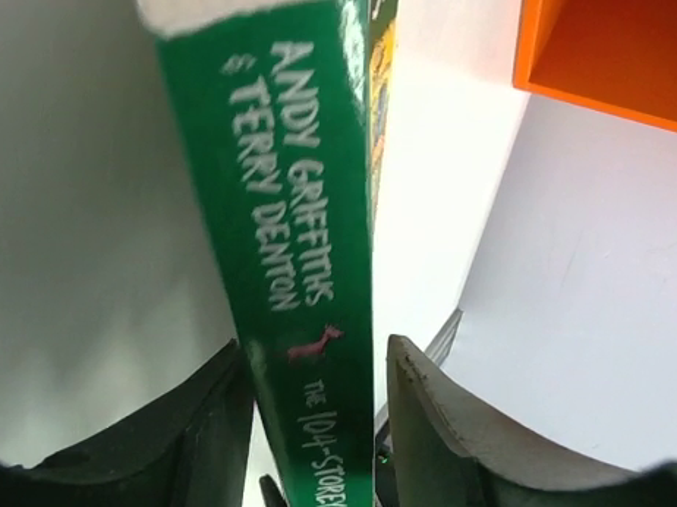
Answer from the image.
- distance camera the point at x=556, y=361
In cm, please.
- 77.4 cm
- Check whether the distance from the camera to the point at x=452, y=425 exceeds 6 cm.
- yes
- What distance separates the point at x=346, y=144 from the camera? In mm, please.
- 71 mm
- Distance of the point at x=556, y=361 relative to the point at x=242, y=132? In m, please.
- 0.784 m
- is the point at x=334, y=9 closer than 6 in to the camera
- yes
